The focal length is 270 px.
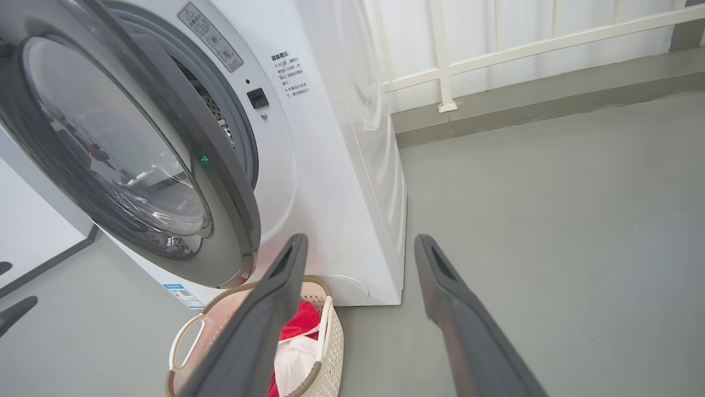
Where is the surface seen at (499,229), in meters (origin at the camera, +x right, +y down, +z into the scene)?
(0.355, 0.077, 0.646)

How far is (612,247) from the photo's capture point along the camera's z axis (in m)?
0.517

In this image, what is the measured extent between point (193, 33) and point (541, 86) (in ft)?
3.965

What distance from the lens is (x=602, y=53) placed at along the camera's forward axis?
0.996 m

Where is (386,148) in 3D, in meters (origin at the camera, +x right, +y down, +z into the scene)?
(0.080, -0.111, 0.615)

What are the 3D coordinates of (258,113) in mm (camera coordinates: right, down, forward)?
(-127, -114, 364)

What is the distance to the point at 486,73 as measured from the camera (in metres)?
1.113

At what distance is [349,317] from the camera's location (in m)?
0.585

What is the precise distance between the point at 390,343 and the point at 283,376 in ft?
0.652

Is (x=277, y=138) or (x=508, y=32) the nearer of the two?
(x=277, y=138)

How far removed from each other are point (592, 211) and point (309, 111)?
673mm

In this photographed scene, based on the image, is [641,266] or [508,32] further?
[508,32]

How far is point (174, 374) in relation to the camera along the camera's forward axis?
450mm

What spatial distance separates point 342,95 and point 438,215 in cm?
50.0

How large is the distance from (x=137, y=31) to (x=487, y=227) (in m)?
0.742

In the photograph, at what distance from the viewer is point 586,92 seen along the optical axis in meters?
0.910

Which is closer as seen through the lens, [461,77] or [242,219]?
[242,219]

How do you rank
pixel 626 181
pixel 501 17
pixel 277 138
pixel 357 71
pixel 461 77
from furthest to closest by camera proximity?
pixel 461 77 > pixel 501 17 > pixel 626 181 > pixel 357 71 > pixel 277 138

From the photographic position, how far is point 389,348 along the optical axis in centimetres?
50.4

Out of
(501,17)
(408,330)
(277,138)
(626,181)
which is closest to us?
(277,138)

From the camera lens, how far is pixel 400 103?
119.3cm

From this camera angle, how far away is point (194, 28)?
0.310 meters

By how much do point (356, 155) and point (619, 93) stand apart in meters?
1.083
